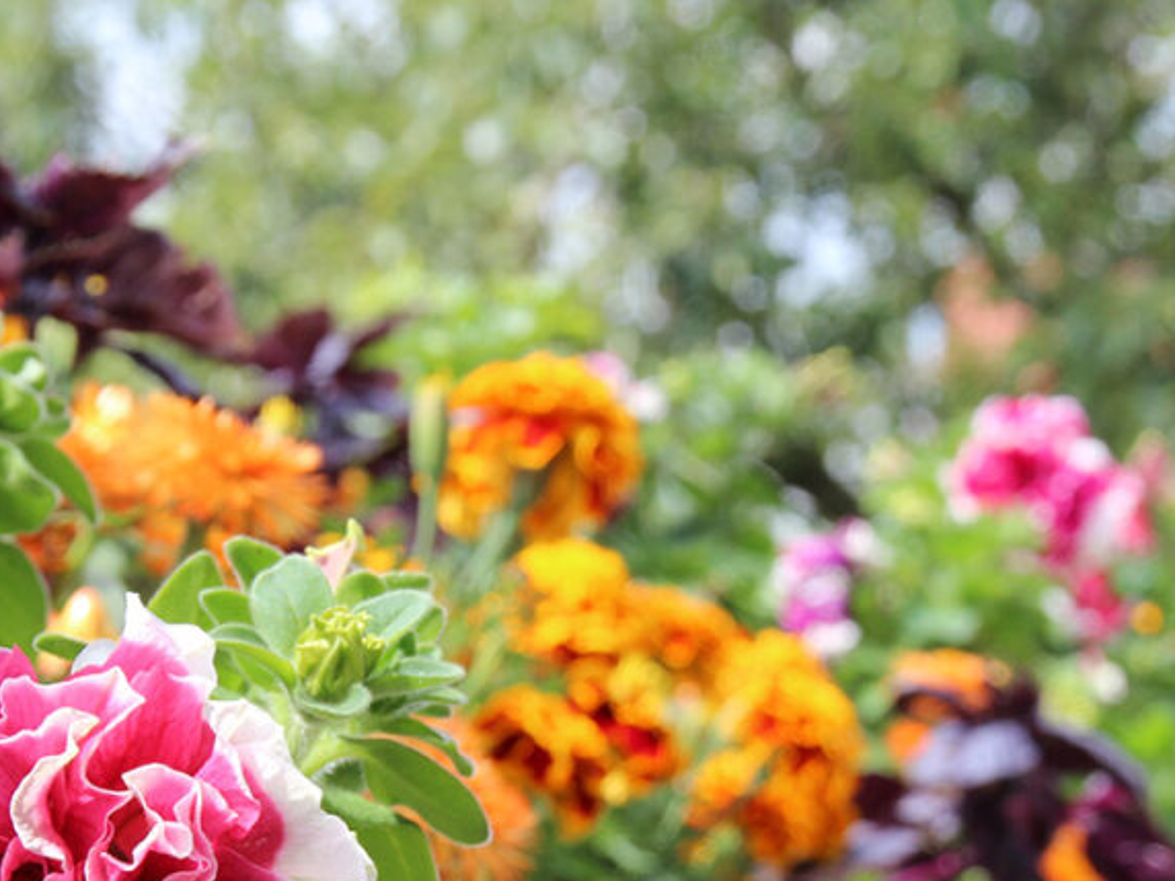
Estimate the physical length of the orange flower at (194, 471) from the picture. (in mm)
approximately 51 mm
What depth would a depth sensor at the camera report for the orange flower at (194, 471), in mm?
approximately 551 mm
